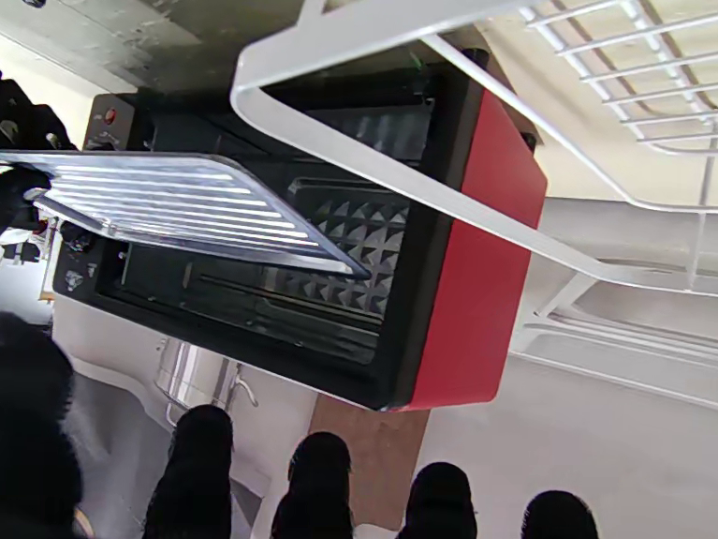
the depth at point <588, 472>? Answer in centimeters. 48.4 centimeters
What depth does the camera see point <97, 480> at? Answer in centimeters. 90.9 centimeters
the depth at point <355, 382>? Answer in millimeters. 247 millimeters
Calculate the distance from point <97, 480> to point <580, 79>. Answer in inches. 39.9 inches
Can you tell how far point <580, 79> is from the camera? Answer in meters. 0.254 meters
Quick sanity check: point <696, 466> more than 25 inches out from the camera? No
